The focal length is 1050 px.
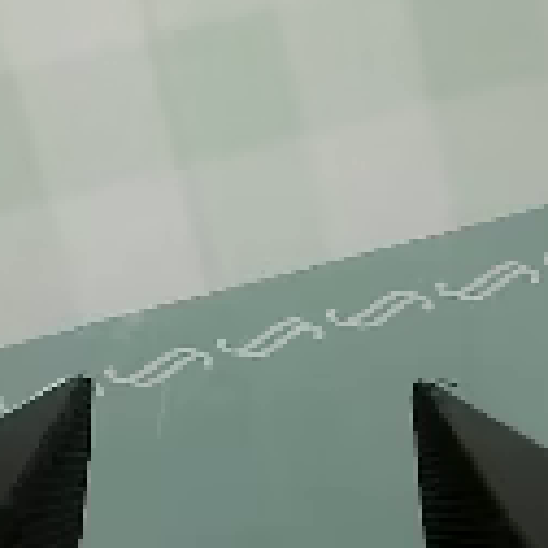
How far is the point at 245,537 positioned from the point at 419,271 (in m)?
0.099

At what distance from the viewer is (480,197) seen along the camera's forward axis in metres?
0.317

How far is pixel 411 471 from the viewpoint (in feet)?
1.081

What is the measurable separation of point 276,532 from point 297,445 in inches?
1.14

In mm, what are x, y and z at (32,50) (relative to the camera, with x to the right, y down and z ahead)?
(-69, -64, 296)

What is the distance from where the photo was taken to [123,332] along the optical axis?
313 millimetres

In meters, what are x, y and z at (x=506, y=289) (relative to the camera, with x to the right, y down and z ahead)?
(0.072, 0.005, 0.323)

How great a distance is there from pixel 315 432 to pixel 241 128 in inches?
3.80

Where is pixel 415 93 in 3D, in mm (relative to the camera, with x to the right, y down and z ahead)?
(42, -54, 309)

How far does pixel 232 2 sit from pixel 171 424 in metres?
0.127

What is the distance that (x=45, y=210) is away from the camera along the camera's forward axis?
30.4 cm

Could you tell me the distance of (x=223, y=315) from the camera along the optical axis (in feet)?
1.035

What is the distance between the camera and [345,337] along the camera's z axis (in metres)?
0.321

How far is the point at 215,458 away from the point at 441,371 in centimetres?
7.5

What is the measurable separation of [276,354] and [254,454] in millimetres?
32

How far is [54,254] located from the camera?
1.007 feet

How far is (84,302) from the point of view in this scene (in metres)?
0.310

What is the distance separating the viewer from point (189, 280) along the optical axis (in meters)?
0.312
